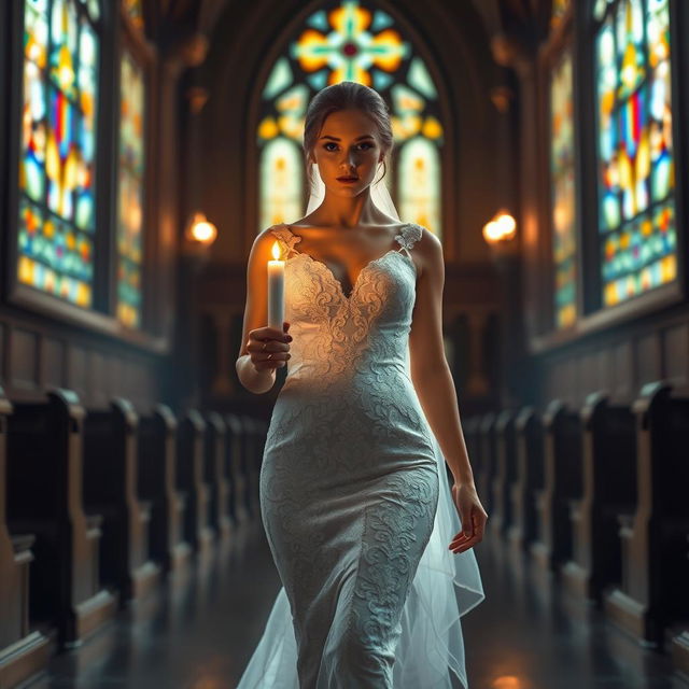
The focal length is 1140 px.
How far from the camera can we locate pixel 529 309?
14047mm

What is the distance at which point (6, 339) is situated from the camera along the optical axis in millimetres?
8297

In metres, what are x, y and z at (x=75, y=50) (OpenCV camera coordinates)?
(-2.48, -2.72, 10.56)

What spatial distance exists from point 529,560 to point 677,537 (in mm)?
3407

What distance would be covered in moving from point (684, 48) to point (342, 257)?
19.7 ft

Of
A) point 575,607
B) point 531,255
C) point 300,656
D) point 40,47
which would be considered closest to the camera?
point 300,656

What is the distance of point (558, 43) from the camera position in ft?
43.3

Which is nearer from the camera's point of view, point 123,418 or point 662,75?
point 123,418

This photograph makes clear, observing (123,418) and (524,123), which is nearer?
(123,418)

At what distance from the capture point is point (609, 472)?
22.7 feet

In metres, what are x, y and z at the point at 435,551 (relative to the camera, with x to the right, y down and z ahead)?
(0.25, 0.56, 3.08)

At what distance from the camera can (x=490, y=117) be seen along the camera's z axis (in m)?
15.3

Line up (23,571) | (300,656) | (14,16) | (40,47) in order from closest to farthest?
1. (300,656)
2. (23,571)
3. (14,16)
4. (40,47)

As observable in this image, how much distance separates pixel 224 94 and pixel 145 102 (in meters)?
1.95

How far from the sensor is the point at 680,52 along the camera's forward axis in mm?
7930

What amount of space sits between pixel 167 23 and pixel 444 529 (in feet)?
38.9

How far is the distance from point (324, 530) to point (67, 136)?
8.53 metres

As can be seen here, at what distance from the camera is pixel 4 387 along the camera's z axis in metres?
8.09

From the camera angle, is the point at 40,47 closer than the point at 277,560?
No

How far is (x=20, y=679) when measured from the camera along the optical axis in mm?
4297

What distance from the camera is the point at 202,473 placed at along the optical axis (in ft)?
32.5

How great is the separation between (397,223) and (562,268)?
36.1 feet

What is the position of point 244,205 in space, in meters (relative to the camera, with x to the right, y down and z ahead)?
(-1.33, -1.86, 15.27)
